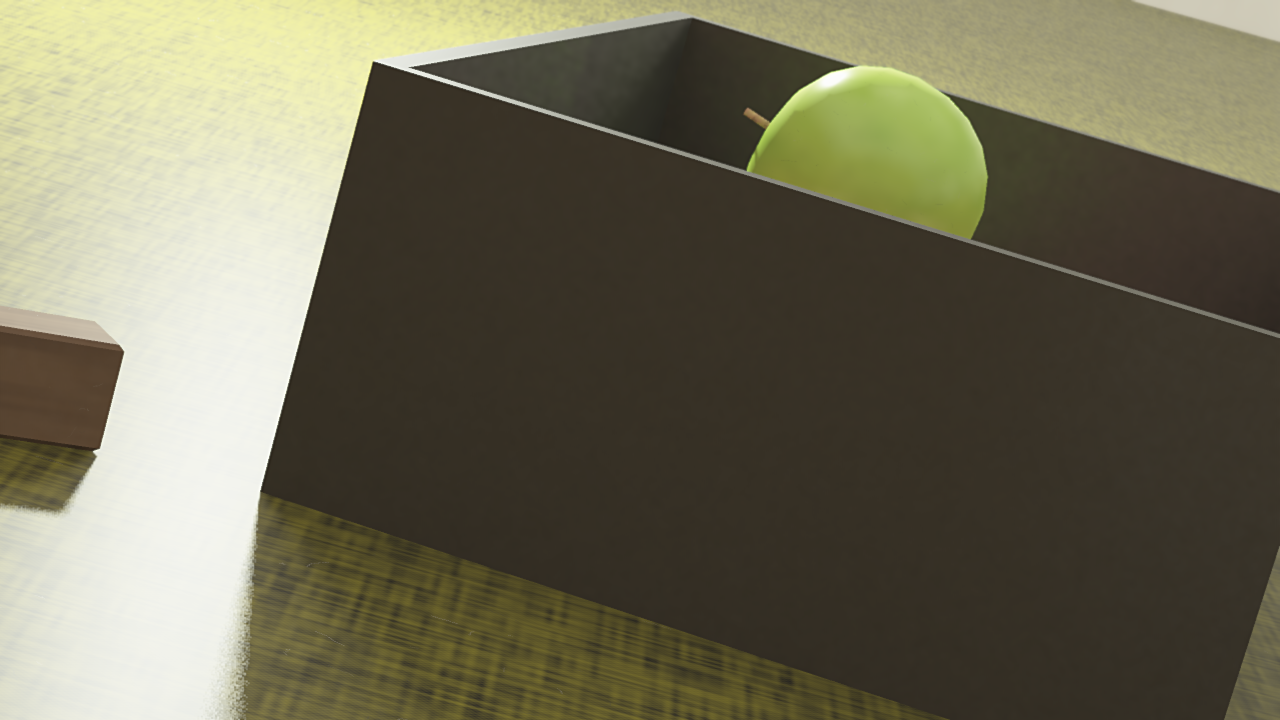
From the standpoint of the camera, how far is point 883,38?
2.869 metres

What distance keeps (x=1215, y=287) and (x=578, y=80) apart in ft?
0.859

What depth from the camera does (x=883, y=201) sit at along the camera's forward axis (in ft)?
3.711

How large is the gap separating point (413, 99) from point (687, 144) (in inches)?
14.74

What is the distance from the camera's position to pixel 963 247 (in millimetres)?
904

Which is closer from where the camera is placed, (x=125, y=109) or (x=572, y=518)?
(x=572, y=518)

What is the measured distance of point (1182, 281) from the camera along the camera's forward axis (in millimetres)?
1264

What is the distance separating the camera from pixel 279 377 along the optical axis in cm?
109.3

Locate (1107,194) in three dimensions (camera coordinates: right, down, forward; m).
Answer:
(0.166, -0.059, 1.266)

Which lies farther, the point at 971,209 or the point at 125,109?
the point at 125,109

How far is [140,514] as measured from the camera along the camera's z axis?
90.0 centimetres

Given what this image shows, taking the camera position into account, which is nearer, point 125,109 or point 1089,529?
point 1089,529

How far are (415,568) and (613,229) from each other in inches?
4.00

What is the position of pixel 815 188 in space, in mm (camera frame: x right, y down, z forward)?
(56, -55, 1135)

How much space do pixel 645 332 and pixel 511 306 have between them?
36 mm

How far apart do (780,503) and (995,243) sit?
0.374m

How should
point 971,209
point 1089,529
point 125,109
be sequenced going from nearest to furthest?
point 1089,529 < point 971,209 < point 125,109

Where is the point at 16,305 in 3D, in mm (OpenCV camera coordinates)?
(-191, -17, 1090)

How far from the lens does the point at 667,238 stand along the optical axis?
92.0 cm

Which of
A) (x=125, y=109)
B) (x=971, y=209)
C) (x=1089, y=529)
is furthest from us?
(x=125, y=109)

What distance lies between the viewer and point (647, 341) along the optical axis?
0.925 metres

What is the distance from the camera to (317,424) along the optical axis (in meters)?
0.948

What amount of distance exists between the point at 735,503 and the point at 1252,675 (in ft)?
0.707
